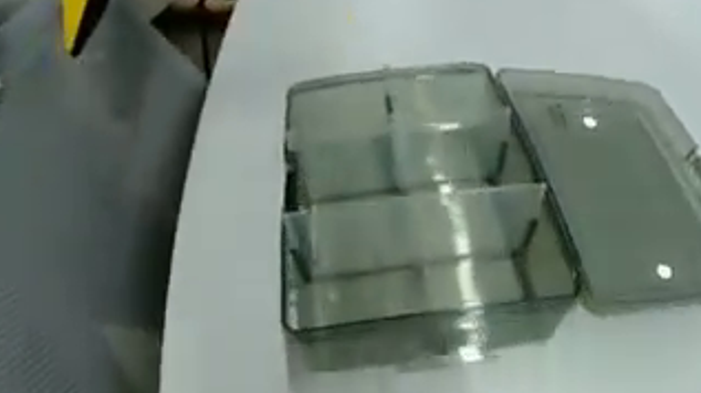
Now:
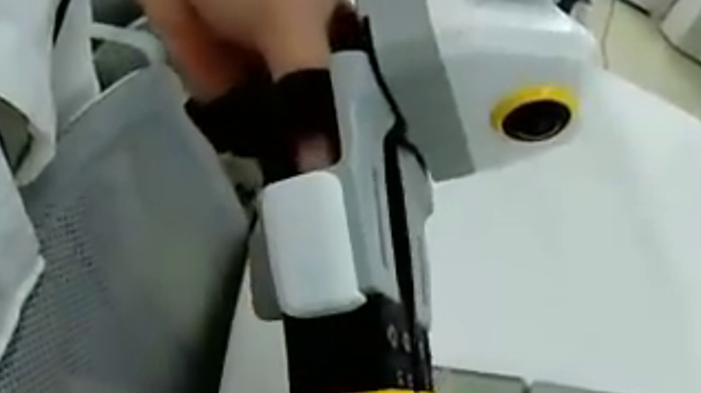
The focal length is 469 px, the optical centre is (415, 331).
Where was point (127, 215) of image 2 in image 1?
[73, 65]
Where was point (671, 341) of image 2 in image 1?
[677, 67]
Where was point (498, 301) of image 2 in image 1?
[462, 57]
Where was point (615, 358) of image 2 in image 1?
[615, 80]
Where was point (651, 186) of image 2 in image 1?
out of view
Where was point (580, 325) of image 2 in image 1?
[562, 61]
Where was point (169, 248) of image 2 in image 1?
[120, 90]
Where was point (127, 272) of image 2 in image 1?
[79, 105]
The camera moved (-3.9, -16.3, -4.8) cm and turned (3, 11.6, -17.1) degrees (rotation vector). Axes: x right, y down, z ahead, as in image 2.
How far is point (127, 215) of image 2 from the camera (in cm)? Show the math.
Same point in image 1: (73, 65)
Lens distortion: too large to triangulate
Depth by eye ≈ 22.3 cm
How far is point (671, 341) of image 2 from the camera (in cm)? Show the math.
Same point in image 1: (677, 67)
Lens distortion: too large to triangulate
Depth by eye ≈ 43.5 cm
